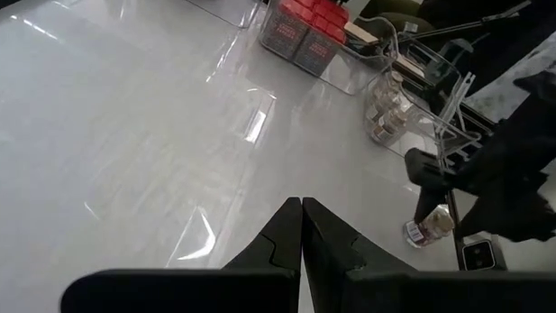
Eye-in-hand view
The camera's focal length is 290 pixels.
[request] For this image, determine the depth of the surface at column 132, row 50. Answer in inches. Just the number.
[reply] 15.9
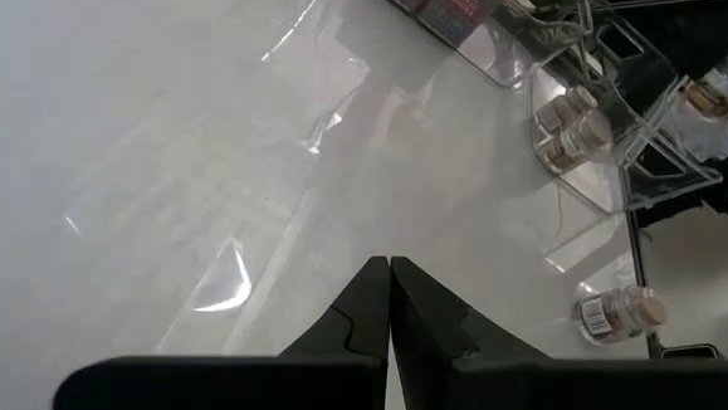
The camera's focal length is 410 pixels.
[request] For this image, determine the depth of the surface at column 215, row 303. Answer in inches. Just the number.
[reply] 8.4
